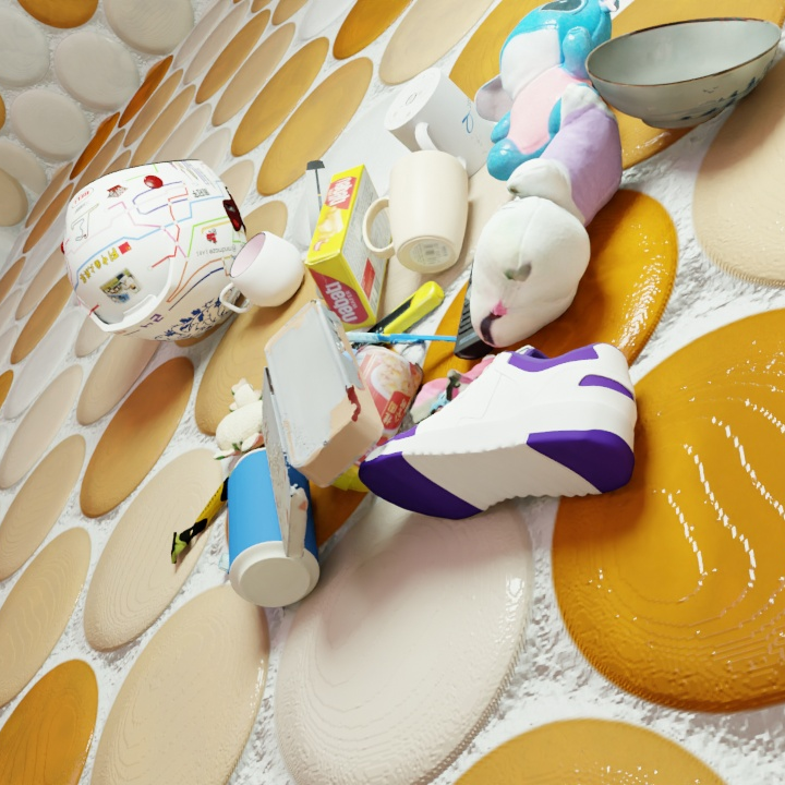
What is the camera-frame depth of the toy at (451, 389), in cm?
82.5
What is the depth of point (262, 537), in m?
0.880
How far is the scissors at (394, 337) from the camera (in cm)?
92.8
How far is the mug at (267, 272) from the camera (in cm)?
128.9
